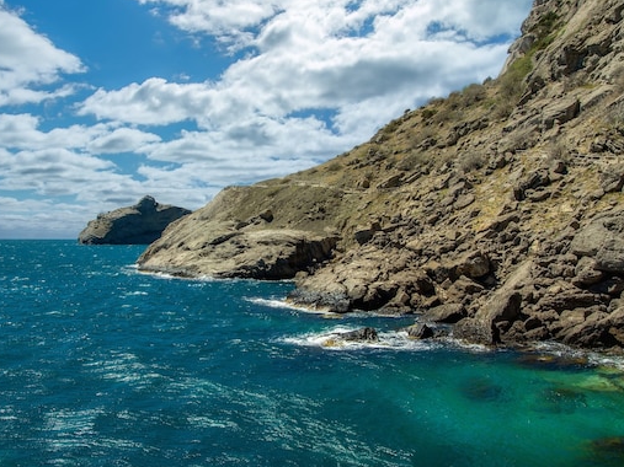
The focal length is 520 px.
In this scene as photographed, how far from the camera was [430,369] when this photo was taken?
1141 inches

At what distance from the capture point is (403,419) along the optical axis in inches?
881

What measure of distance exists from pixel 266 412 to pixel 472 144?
5433 cm

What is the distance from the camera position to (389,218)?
2684 inches

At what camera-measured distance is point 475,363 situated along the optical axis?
97.3 feet

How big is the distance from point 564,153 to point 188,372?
38428 mm

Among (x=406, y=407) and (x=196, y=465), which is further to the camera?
(x=406, y=407)

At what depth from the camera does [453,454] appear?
19.1 metres

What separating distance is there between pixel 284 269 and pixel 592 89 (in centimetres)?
4294

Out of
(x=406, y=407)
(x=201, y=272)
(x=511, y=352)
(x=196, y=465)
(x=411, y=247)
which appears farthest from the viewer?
(x=201, y=272)

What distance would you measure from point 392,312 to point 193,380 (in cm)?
2253

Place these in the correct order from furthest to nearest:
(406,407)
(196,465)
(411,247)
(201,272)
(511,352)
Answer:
(201,272) > (411,247) > (511,352) > (406,407) > (196,465)

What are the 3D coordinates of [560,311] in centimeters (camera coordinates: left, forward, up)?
(-1582, 3365, -498)

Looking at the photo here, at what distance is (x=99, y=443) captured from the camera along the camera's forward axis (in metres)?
19.8

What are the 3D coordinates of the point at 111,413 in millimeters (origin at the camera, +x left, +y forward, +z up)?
(8981, 22796, -8069)

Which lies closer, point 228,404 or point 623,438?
point 623,438

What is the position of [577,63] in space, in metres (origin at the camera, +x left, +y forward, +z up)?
(-29.67, 59.02, 19.06)

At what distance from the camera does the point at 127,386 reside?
26.7 meters

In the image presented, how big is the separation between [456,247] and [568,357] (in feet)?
66.9

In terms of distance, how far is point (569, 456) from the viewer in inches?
730

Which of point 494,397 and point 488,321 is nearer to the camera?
point 494,397

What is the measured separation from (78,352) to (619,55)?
55.6 m

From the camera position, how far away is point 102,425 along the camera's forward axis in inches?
844
